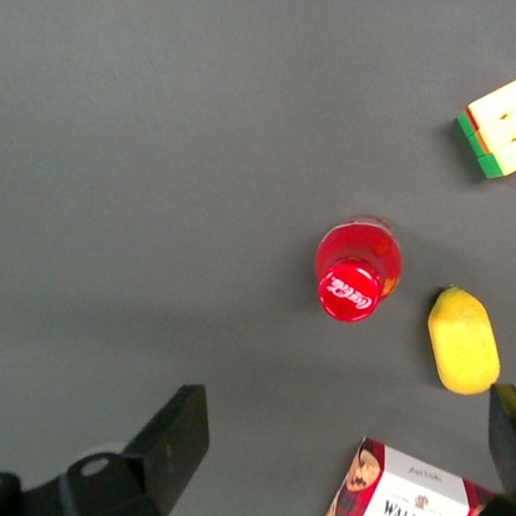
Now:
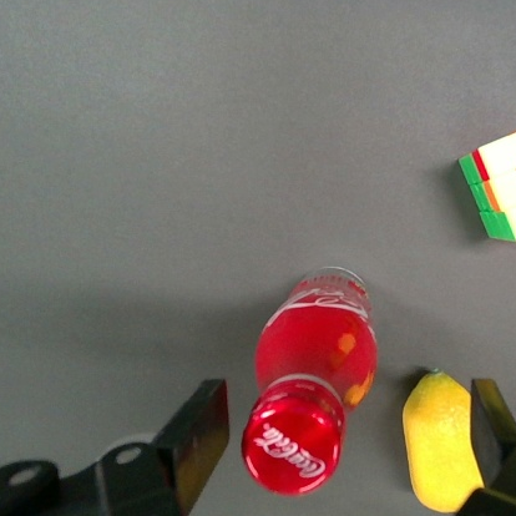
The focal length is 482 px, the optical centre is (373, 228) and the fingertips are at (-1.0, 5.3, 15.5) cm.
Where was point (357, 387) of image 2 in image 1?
[389, 279]
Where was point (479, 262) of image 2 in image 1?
[481, 199]
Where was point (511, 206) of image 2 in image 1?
[498, 148]
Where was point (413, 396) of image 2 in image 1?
[435, 307]
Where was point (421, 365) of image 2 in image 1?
[440, 286]
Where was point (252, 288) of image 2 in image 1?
[300, 234]
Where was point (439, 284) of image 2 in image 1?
[449, 219]
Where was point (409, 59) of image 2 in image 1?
[411, 40]
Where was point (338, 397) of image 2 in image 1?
[373, 269]
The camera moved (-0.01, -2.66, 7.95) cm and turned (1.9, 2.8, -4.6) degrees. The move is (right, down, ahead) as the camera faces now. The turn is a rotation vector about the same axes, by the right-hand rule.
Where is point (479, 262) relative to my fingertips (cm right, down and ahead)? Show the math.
In image 1: (481, 199)
Lens distortion: small
Without the rotation = (481, 199) rotated by (-1.9, -2.8, 4.6) degrees = (458, 223)
Shift in y = 223 − 262 = -39 px
Pixels from centre = 223 − 228 = -5 px
Depth = (focal length × move down − pixels from centre × move ahead) / shift = (482 × (-2.66) − (-5) × 7.95) / (-39) = (-1282.12 − (-39.75)) / (-39) = -1242.37 / (-39) = 31.9 cm
Right of the camera = (x − centre x) × depth / focal length = (479 − 373) × 31.9 / 482 = 7.0 cm
Down from the camera = (y − centre y) × depth / focal length = (262 − 228) × 31.9 / 482 = 2.3 cm
From the fingertips = (right, down, depth) − fingertips = (7.0, 2.3, 31.9) − (-1.0, 5.3, 15.5) = (8.0, -3.0, 16.4) cm
Between the fingers? no
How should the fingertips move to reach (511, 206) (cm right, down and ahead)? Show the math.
In image 1: (498, 148)
Lens distortion: small
Without the rotation = (498, 148) rotated by (-1.9, -2.8, 4.6) degrees = (478, 174)
Shift in x = 478 − 511 = -33 px
Pixels from centre = 478 − 373 = 105 px
Depth = (focal length × move right − pixels from centre × move ahead) / shift = (482 × (-0.01) − 105 × 7.95) / (-33) = (-4.82 − 834.75) / (-33) = -839.57 / (-33) = 25.4 cm
Right of the camera = (x − centre x) × depth / focal length = (511 − 373) × 25.4 / 482 = 7.3 cm
Down from the camera = (y − centre y) × depth / focal length = (206 − 228) × 25.4 / 482 = -1.2 cm
From the fingertips = (right, down, depth) − fingertips = (7.3, -1.2, 25.4) − (-1.0, 5.3, 15.5) = (8.3, -6.5, 9.9) cm
Between the fingers? no
